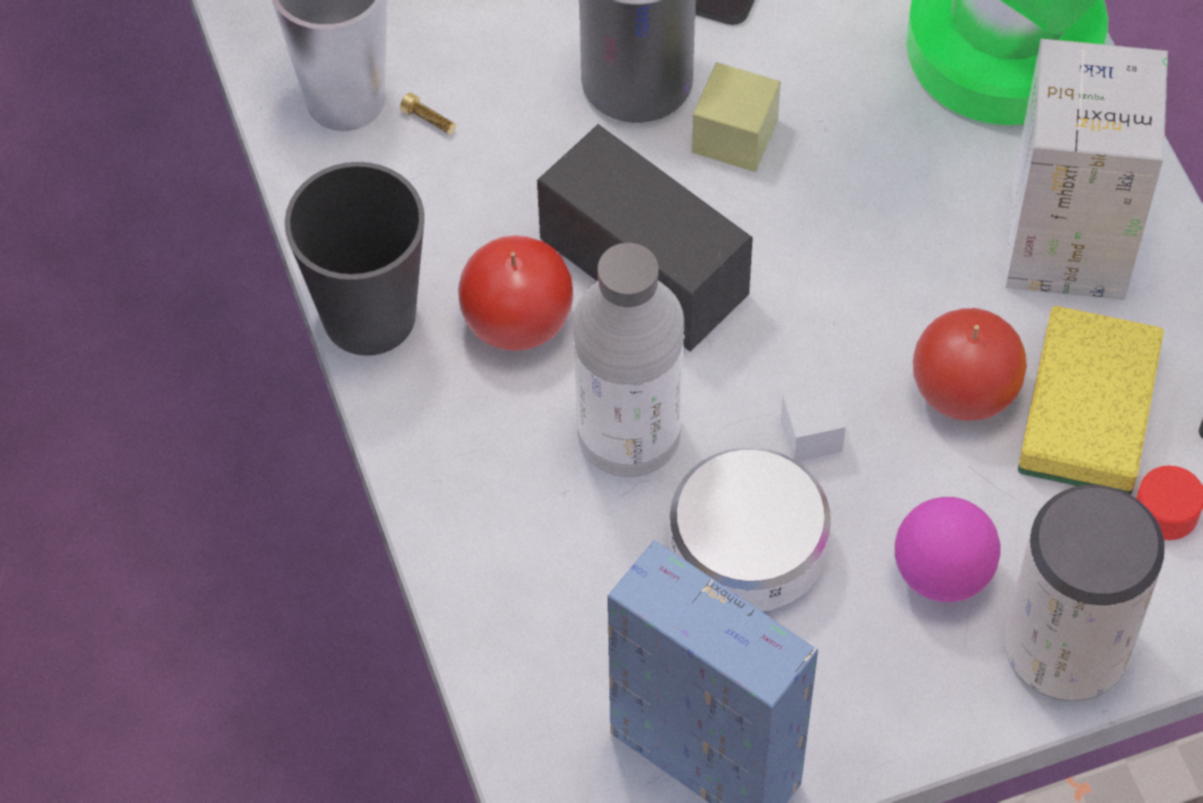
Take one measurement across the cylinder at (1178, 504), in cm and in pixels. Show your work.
Actual span ≈ 3.8 cm
Edge pixels: (1154, 469), (1194, 527)
Span in the image = √((1194 − 1154)² + (527 − 469)²) = 70 px
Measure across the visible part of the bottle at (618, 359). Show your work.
Actual span ≈ 5.6 cm
Edge pixels: (574, 359), (682, 359)
Span in the image = 682 − 574 = 108 px
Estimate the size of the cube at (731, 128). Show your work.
Actual span ≈ 5.3 cm
Edge pixels: (722, 161), (749, 72)
Span in the image = √((749 − 722)² + (161 − 72)²) = 93 px
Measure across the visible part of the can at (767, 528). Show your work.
Actual span ≈ 8.7 cm
Edge pixels: (686, 474), (823, 566)
Span in the image = √((823 − 686)² + (566 − 474)²) = 165 px
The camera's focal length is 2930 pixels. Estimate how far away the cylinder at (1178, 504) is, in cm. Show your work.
Depth = focal length × actual span ÷ span in the image = 2930 × 3.8 ÷ 70 = 159.1 cm
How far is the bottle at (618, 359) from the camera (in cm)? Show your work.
Depth = focal length × actual span ÷ span in the image = 2930 × 5.6 ÷ 108 = 151.9 cm
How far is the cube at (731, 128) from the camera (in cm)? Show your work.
Depth = focal length × actual span ÷ span in the image = 2930 × 5.3 ÷ 93 = 167.0 cm
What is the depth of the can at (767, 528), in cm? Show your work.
Depth = focal length × actual span ÷ span in the image = 2930 × 8.7 ÷ 165 = 154.5 cm
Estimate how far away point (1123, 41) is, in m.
2.508
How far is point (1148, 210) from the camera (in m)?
1.564
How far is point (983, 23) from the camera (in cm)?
166.6
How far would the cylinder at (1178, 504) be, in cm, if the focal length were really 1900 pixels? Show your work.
Depth = focal length × actual span ÷ span in the image = 1900 × 3.8 ÷ 70 = 103.1 cm
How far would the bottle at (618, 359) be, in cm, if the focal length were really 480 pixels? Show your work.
Depth = focal length × actual span ÷ span in the image = 480 × 5.6 ÷ 108 = 24.9 cm
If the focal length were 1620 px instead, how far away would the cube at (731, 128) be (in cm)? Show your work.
Depth = focal length × actual span ÷ span in the image = 1620 × 5.3 ÷ 93 = 92.3 cm
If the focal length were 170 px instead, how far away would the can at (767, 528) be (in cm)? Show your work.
Depth = focal length × actual span ÷ span in the image = 170 × 8.7 ÷ 165 = 9.0 cm
